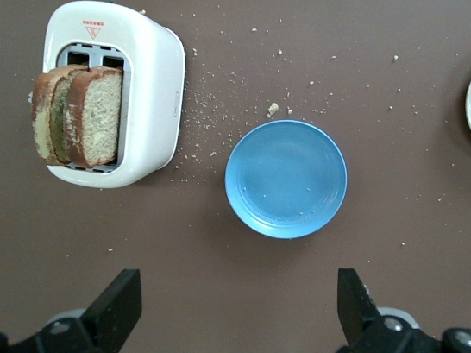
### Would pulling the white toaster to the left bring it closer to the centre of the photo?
No.

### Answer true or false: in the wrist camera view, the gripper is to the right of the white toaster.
True.

